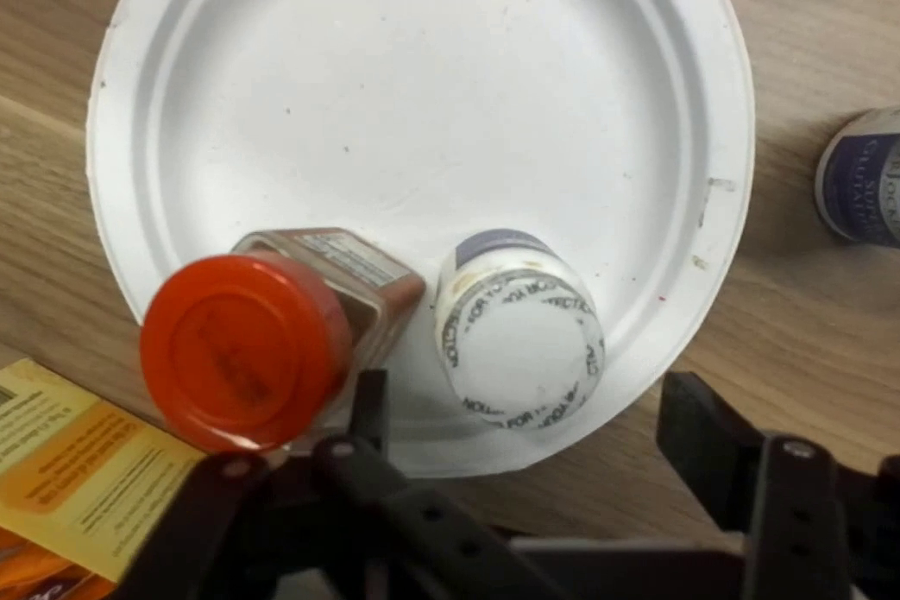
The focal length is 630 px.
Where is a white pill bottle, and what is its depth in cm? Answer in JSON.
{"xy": [888, 169], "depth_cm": 18.5}
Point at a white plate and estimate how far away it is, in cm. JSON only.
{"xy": [417, 122], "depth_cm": 22.4}
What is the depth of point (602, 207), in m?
0.226
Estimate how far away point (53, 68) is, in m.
0.226
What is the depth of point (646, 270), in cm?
22.2
